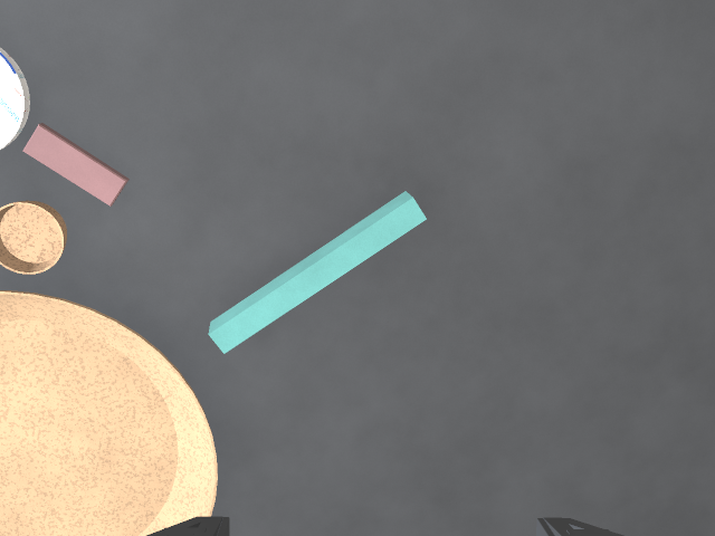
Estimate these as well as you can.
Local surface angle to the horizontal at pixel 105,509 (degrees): 0
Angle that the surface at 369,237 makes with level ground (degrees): 0
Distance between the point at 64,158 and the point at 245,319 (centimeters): 13.8
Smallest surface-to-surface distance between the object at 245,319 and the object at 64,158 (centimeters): 9.3
